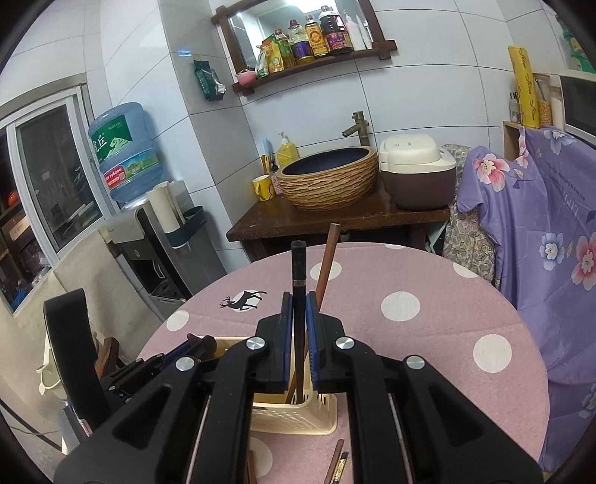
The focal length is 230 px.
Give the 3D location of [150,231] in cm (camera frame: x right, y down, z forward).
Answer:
(-52.8, -3.2, 69.6)

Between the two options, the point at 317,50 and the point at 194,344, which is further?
the point at 317,50

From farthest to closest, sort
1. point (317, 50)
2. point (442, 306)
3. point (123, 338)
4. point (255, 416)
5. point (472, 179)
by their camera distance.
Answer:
point (123, 338) > point (317, 50) > point (472, 179) > point (442, 306) > point (255, 416)

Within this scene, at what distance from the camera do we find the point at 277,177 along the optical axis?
0.77m

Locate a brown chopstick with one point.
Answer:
(328, 256)

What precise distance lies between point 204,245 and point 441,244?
93.6 centimetres

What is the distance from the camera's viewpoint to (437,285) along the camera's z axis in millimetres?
363

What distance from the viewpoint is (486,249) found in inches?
20.58

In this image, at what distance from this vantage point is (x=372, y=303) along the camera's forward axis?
386 millimetres

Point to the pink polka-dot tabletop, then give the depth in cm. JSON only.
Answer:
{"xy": [428, 328], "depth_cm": 30.2}

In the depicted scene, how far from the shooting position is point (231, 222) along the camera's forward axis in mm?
915

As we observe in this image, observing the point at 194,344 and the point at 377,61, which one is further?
the point at 377,61

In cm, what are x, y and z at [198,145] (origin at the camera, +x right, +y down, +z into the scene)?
(-37.5, -35.9, 74.7)

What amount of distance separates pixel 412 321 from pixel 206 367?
348mm

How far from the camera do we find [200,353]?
170mm

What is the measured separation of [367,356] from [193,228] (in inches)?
32.85

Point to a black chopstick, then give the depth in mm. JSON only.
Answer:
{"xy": [298, 268], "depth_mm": 112}

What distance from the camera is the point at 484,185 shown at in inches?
18.58

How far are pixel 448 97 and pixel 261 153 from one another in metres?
0.97

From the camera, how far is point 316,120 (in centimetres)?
95.5
